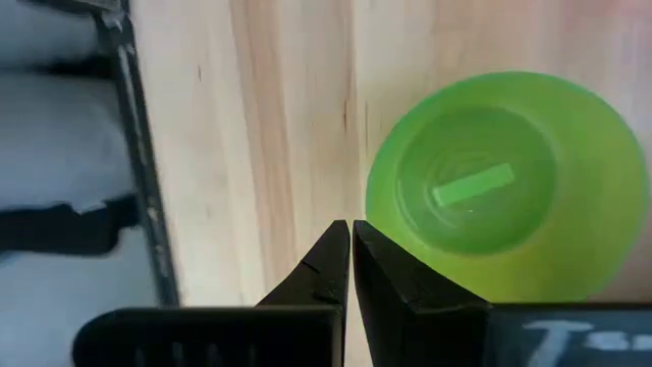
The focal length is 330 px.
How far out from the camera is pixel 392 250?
0.269ft

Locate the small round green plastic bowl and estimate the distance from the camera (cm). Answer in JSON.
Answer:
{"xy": [506, 216], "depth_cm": 19.3}

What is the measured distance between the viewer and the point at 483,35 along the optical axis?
0.569ft

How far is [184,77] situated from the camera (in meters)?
0.210

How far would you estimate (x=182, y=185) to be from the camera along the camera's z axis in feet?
0.751

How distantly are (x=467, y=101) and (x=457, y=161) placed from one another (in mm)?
34

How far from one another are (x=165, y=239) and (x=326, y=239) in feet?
0.639

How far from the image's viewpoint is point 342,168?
0.205 metres

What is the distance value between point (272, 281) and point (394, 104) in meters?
0.145

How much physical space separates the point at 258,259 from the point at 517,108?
0.606 ft

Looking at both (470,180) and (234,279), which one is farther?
(234,279)

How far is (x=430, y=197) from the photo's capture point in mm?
199

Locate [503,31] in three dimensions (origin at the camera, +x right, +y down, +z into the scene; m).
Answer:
(0.094, -0.079, 0.171)

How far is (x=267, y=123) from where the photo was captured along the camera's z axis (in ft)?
0.680

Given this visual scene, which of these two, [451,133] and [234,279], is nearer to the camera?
[451,133]

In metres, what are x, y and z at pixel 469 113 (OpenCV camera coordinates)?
(0.081, -0.039, 0.183)

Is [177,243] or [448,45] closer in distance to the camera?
[448,45]

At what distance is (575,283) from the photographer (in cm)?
19.4
